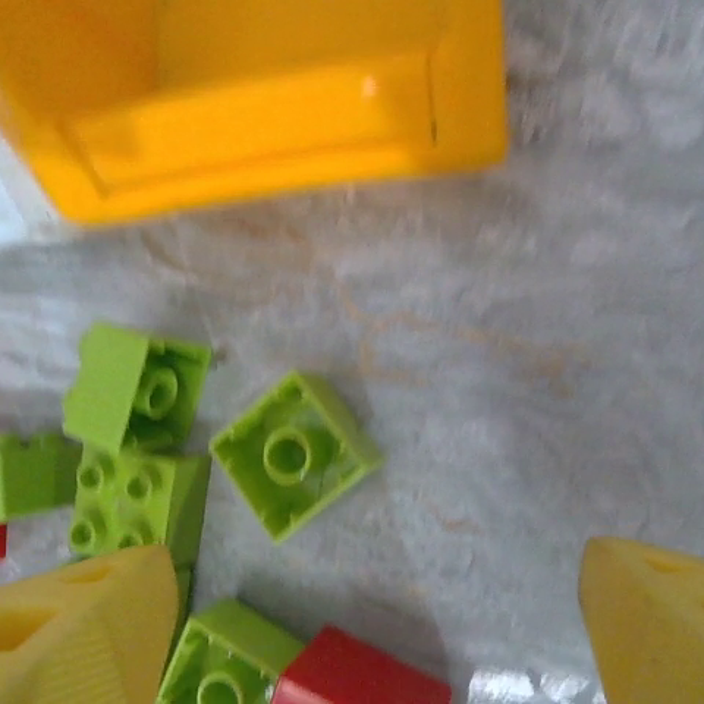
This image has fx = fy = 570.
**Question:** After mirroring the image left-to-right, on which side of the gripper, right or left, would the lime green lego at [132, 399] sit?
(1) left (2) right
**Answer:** 2

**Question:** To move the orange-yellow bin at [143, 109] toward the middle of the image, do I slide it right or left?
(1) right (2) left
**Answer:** 1

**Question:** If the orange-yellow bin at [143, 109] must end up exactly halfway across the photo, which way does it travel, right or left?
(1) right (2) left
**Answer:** 1

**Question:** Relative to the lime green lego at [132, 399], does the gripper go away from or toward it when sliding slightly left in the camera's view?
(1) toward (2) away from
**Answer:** 1

